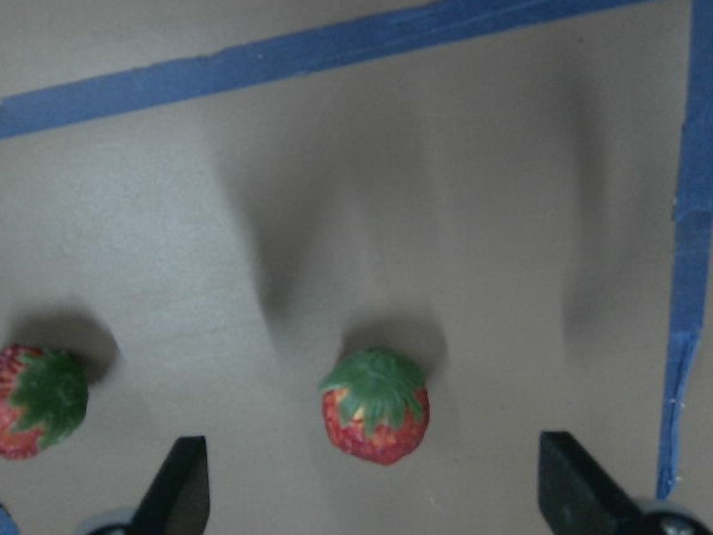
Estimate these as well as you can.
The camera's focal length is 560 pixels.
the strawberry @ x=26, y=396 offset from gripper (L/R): left: 9.4 centimeters
